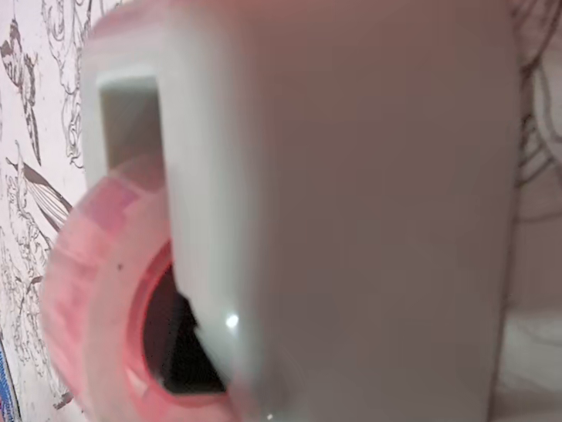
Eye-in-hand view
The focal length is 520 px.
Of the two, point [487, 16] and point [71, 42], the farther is point [71, 42].
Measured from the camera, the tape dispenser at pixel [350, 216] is 2.6 in away.
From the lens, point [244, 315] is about 2.5 in away.
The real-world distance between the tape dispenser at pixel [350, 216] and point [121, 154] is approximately 1.6 in.
